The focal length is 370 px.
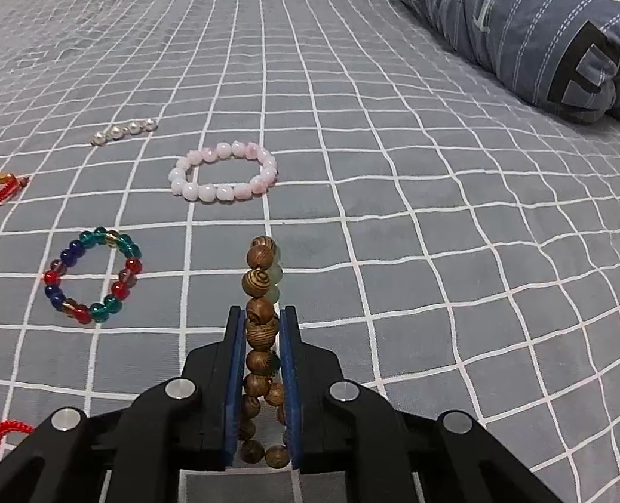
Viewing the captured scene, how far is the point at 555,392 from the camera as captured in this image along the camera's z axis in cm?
16.8

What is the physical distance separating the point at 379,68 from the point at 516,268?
326 mm

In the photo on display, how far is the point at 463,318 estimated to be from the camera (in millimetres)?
201

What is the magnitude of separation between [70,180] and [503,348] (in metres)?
0.327

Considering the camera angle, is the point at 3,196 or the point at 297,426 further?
the point at 3,196

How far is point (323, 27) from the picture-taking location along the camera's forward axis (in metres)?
0.546

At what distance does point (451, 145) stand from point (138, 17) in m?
0.658

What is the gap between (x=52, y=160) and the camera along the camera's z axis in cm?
25.8

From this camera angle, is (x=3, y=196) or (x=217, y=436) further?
(x=3, y=196)

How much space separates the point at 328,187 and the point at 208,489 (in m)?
0.205

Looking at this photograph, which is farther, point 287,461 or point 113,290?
point 113,290

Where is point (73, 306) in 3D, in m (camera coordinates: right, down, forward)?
(-0.130, 0.033, 0.173)

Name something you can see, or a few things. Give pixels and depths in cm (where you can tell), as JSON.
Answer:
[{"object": "multicoloured bead bracelet", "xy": [94, 274]}, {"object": "pink bead bracelet", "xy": [224, 170]}, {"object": "grey checked bedsheet", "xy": [436, 228], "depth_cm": 24.1}, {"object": "brown wooden bead bracelet", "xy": [261, 336]}, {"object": "short pearl strand", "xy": [125, 131]}]

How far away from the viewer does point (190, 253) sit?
21.2 cm

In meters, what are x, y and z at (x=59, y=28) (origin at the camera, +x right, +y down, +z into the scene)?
(-0.535, -0.487, 0.552)

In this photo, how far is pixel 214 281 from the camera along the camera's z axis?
202mm

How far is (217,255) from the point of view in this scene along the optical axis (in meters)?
0.214

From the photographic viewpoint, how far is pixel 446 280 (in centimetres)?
21.7
